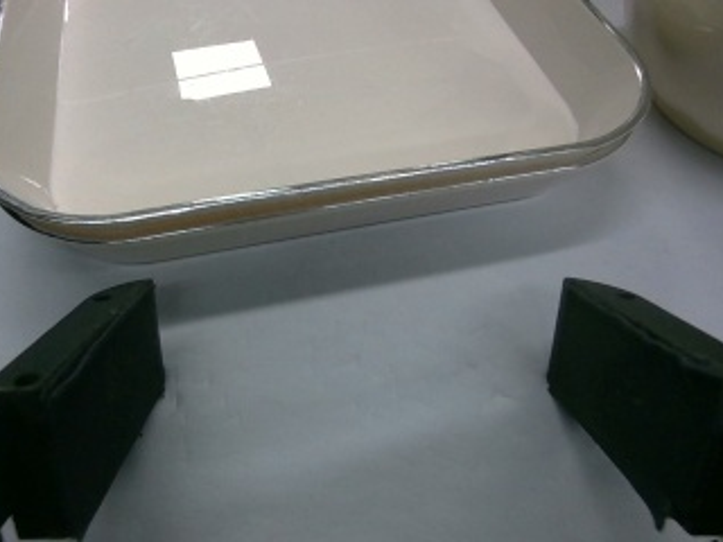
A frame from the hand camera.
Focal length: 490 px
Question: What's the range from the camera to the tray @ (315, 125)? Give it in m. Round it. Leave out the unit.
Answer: 0.14

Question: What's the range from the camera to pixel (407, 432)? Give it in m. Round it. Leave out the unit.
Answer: 0.10

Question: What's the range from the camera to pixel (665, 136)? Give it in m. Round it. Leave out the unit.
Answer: 0.15

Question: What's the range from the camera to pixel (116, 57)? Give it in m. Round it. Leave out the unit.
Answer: 0.14

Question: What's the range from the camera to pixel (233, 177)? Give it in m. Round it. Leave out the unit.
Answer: 0.12

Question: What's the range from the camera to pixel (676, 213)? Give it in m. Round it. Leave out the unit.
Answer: 0.14

